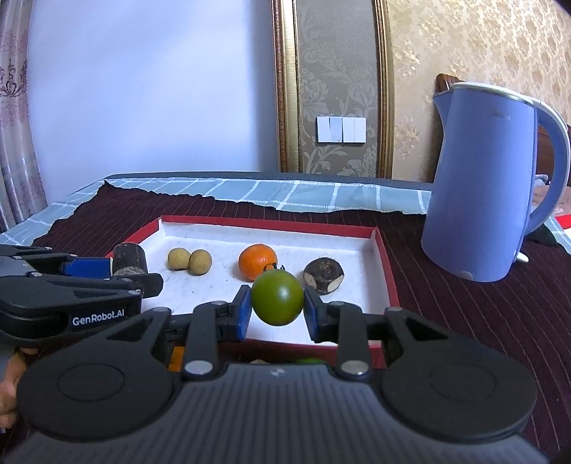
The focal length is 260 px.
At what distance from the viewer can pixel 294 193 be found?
54.5 cm

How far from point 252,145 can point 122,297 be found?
91.6cm

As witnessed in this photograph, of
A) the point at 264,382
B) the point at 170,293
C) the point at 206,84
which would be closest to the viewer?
the point at 264,382

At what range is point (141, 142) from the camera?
3.132 feet

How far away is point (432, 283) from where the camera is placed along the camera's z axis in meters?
0.265

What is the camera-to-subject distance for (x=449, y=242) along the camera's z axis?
27.7cm

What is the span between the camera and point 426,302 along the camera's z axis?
23.9 cm

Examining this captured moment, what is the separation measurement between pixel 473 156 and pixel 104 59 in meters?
1.270

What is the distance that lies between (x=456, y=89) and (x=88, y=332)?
0.387 meters

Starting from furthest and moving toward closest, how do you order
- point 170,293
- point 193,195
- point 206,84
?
point 206,84 → point 193,195 → point 170,293

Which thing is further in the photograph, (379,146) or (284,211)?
(379,146)

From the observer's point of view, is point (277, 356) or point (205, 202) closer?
point (277, 356)

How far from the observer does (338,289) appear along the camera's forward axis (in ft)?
0.886

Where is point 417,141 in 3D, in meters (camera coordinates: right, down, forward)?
(0.556, -0.333, 0.912)

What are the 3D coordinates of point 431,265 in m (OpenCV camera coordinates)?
(0.198, 0.050, 0.297)

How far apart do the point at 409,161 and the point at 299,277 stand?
0.881m

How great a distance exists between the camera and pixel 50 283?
97 millimetres

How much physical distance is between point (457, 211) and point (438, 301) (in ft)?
0.359

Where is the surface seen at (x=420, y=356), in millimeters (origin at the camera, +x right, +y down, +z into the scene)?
(37, 34, 55)

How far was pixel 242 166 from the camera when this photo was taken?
1.004m

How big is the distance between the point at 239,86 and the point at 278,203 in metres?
0.612

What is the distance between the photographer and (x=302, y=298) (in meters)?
0.131
